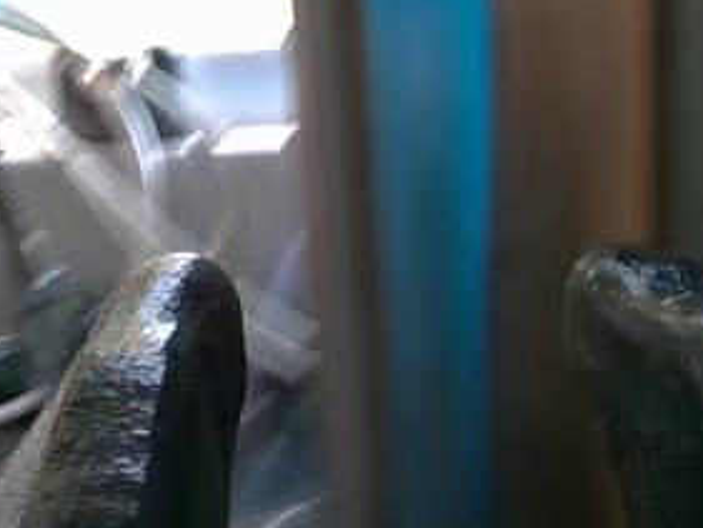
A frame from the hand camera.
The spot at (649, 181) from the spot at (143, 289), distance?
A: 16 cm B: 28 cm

A

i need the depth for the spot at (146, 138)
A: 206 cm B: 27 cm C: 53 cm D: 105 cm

C

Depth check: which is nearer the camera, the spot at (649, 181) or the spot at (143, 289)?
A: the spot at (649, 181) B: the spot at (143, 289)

B

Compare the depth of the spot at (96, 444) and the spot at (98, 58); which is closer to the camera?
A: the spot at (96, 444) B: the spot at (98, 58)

A

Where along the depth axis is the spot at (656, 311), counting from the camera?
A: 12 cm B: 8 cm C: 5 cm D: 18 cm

B

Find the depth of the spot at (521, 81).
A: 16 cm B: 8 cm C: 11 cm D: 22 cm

D

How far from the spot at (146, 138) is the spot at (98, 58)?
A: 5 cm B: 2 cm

A

